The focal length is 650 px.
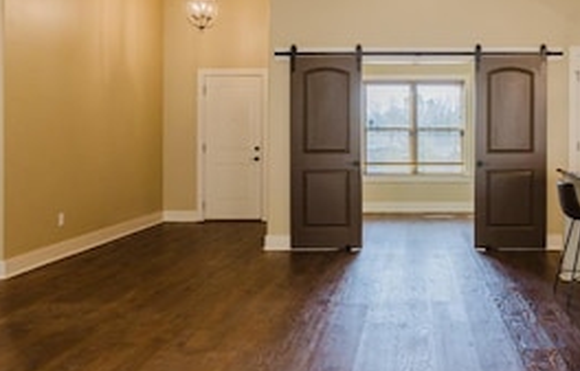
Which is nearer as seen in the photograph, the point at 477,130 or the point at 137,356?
the point at 137,356

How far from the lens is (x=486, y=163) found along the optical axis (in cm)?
657

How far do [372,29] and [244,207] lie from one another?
141 inches

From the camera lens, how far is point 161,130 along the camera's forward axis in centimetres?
952

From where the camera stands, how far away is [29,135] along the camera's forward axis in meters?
6.59

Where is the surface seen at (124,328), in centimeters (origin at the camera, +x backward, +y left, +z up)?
(-450, 98, -89)

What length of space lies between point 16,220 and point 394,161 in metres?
5.71

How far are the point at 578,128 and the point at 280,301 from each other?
3633mm

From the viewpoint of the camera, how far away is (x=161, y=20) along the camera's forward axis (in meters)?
9.40

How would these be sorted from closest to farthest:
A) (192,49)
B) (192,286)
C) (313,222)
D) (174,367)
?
(174,367), (192,286), (313,222), (192,49)

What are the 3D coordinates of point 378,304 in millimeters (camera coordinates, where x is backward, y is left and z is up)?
(-4720, -655, -854)

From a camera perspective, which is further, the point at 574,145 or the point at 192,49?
the point at 192,49

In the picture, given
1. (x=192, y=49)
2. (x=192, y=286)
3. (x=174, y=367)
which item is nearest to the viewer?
(x=174, y=367)

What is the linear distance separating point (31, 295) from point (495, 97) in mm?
4445

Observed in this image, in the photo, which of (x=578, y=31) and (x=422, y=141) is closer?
(x=578, y=31)

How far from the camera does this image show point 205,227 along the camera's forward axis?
9.05 m

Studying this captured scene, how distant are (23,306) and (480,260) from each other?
3740 mm

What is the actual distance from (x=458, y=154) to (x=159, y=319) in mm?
6760

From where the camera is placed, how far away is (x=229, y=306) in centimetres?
491

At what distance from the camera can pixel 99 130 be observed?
7.84 meters

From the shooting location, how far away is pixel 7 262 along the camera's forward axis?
632cm

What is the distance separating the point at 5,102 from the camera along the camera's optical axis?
6257 millimetres

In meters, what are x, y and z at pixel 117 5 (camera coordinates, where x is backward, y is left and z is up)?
(-8.16, 1.89, 2.09)
